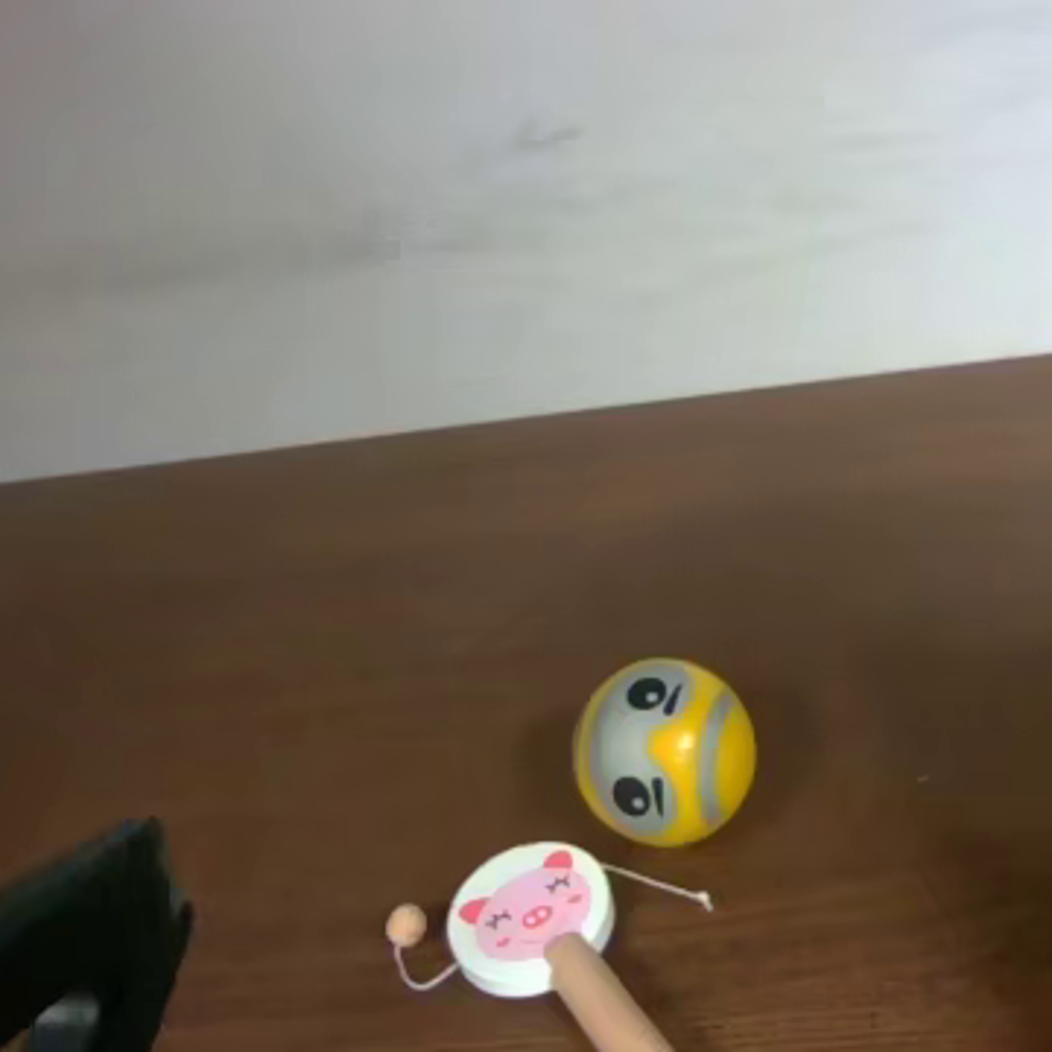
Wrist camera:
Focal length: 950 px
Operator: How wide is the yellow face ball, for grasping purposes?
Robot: Around 56mm, I'd say.
